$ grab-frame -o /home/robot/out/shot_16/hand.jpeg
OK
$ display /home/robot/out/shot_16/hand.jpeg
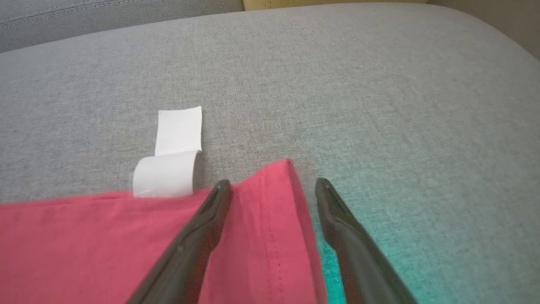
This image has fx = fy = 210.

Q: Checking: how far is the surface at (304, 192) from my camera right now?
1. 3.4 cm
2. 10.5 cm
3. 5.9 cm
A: 2
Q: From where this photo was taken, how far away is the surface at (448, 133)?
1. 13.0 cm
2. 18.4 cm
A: 1
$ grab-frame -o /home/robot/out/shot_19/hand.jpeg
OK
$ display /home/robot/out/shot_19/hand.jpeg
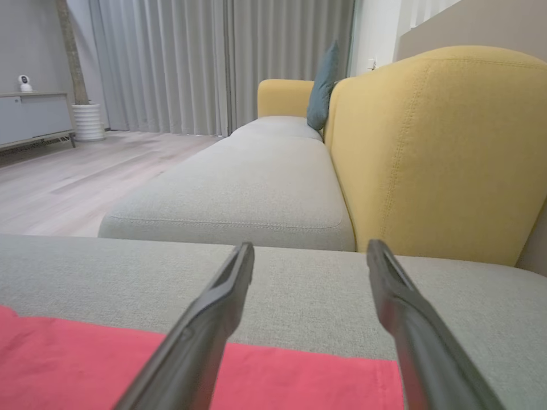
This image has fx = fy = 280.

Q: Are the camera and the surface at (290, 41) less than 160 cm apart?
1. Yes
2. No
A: 2
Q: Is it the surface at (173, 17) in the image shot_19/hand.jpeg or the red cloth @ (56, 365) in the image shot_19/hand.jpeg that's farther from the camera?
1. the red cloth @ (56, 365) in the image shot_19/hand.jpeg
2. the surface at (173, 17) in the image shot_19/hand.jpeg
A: 2
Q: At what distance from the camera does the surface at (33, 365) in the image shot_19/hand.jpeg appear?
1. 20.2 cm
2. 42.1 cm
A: 1
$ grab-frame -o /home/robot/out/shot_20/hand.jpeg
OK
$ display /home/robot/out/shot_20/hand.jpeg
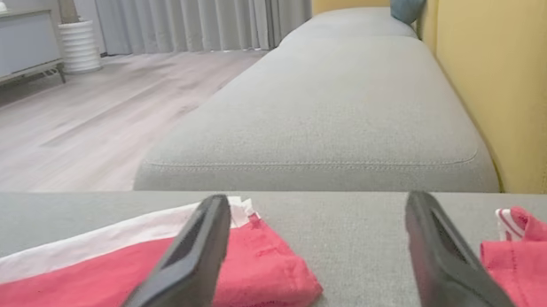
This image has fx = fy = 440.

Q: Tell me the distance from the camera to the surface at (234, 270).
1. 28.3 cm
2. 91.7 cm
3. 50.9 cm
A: 1
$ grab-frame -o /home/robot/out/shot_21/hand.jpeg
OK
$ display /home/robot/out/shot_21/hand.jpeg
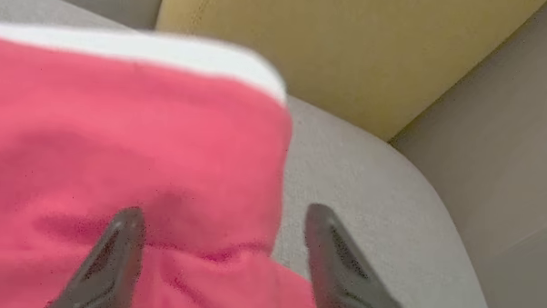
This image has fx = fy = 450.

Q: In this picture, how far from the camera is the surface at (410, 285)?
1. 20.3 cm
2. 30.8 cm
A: 2
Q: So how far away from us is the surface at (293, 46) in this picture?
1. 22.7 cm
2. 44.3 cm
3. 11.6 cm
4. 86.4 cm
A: 2
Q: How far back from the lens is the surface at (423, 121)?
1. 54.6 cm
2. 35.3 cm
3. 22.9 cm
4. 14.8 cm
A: 1
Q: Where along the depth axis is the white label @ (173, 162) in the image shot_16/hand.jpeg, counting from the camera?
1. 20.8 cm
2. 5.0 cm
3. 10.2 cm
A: 3
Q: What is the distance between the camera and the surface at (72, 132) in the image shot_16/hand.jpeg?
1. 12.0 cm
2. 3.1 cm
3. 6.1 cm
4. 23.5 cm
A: 1
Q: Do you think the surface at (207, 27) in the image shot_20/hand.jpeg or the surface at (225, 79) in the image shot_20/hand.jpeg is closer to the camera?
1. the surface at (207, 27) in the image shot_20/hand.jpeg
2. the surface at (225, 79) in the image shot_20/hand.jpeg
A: 2
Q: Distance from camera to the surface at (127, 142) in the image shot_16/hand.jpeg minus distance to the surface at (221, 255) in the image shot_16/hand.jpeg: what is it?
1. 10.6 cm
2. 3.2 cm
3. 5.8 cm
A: 2
